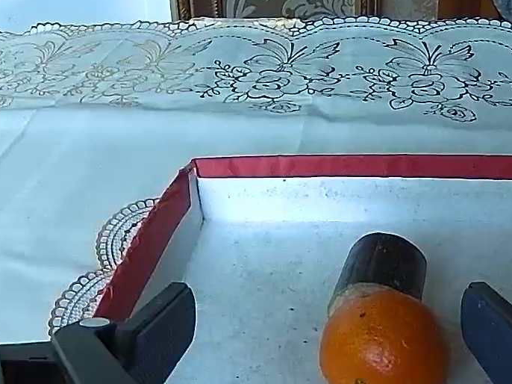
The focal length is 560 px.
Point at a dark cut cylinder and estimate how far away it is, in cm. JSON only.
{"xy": [386, 267], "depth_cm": 19.9}
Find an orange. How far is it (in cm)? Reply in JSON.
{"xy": [382, 353], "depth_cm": 16.1}
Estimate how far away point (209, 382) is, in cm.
18.9
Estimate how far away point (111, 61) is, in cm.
48.4
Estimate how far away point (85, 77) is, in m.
0.452
